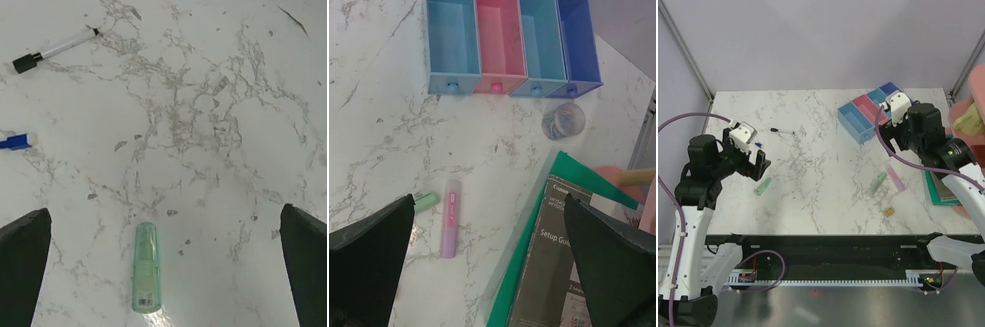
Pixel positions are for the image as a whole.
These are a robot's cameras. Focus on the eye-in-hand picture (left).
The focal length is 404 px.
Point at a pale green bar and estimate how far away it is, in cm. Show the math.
Pixel: (147, 268)
Endpoints: (142, 223), (147, 313)
Size in pixels = sqrt((147 - 142)**2 + (313 - 223)**2) = 90 px
Actual size ~ 8.5 cm
Distance = focal length * actual size / size in pixels = 404 * 8.5 / 90 = 38.2 cm
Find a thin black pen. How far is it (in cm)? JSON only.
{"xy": [54, 50], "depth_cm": 46.4}
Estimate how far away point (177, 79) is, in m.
0.447
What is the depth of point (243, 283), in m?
0.387
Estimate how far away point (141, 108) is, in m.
0.442
